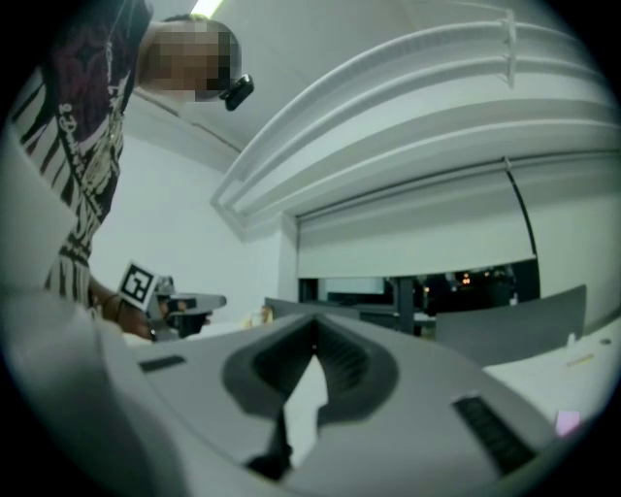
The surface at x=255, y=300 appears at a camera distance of 54in.
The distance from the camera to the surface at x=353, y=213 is 43in.
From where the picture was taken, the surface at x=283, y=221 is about 53in away.
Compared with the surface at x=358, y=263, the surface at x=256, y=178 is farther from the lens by 8in.
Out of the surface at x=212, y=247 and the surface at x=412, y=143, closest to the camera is the surface at x=412, y=143.
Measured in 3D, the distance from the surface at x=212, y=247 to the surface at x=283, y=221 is 37in.
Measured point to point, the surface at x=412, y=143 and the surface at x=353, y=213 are 25in apart.
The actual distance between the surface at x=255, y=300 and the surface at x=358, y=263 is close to 42in.
